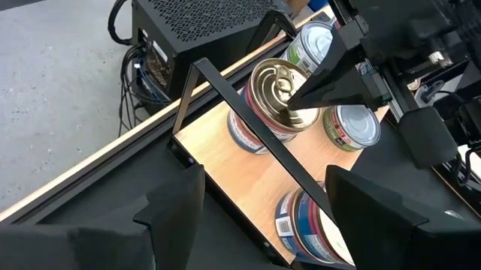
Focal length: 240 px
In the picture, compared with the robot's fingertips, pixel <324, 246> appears lower.
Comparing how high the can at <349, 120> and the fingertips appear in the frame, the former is higher.
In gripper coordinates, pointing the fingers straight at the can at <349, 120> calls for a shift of 14.8cm right and 4.4cm down.
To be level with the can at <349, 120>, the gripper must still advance 25.1cm.
